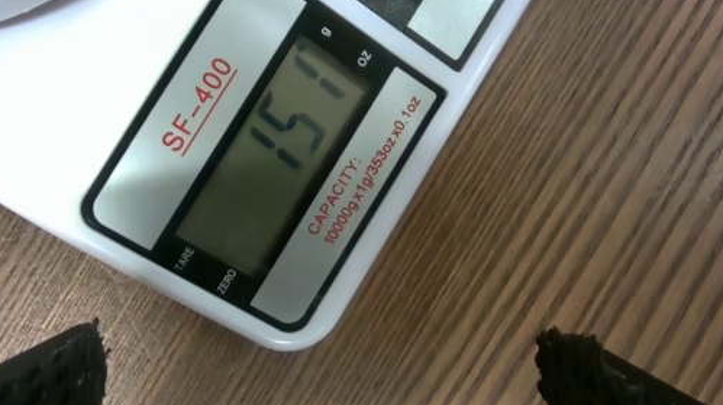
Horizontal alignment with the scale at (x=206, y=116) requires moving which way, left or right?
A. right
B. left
B.
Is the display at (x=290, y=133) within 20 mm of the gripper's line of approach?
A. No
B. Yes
A.
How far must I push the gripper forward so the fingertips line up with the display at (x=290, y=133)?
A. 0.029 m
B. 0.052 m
A.
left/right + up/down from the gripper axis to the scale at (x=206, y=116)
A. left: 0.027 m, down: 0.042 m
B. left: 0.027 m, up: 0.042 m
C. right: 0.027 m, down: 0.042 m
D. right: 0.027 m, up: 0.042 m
B.
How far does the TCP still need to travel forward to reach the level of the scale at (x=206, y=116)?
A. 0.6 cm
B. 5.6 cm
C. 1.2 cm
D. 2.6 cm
D.
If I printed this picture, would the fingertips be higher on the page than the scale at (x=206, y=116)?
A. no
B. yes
A.
